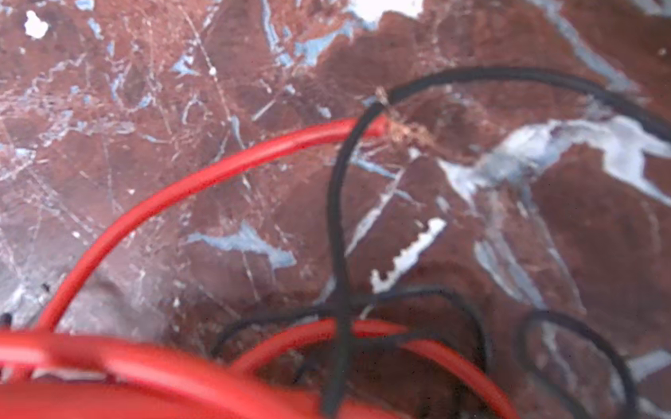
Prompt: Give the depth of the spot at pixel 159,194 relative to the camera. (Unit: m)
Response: About 0.11 meters.

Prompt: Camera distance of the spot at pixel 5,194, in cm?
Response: Close to 11 centimeters.

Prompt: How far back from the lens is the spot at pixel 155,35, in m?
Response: Depth: 0.11 meters.

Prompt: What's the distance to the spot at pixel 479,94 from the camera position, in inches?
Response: It's 4 inches away.

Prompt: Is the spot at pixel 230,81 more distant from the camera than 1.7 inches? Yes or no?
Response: Yes.

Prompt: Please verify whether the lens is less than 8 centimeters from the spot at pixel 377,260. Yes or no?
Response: No.

